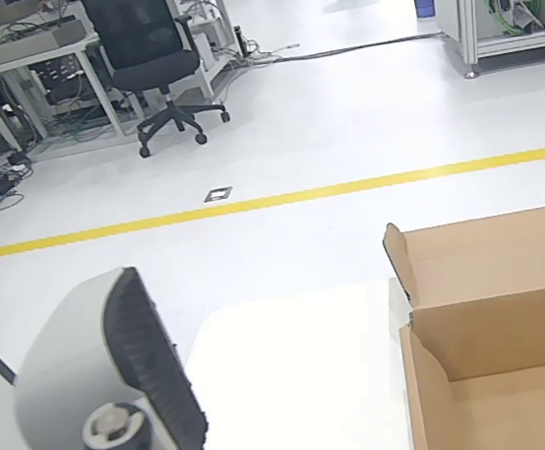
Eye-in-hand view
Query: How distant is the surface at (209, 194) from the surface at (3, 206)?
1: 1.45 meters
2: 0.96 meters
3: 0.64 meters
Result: 1
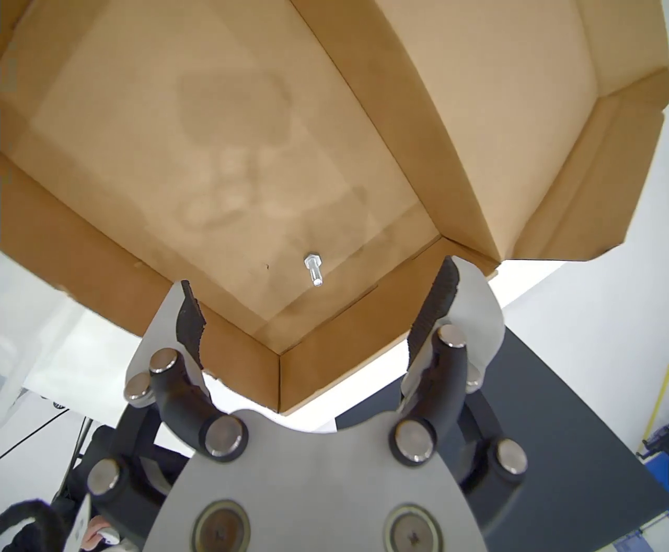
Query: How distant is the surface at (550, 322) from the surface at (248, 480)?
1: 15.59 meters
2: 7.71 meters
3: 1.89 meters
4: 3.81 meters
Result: 3
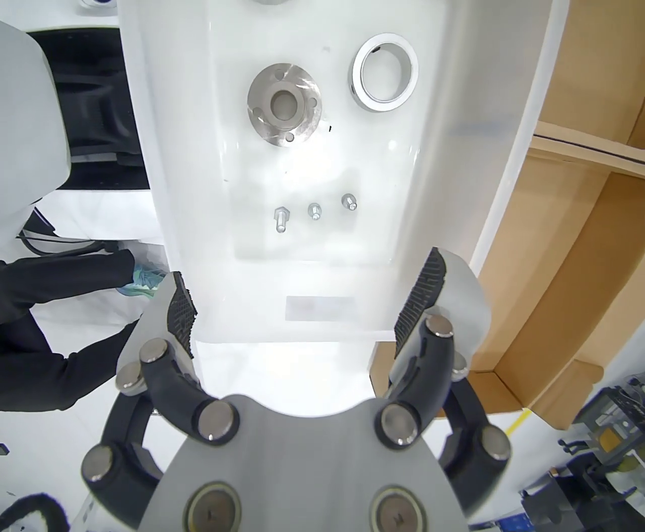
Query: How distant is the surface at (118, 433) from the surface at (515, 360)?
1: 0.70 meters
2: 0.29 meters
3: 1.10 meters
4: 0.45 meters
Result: 4
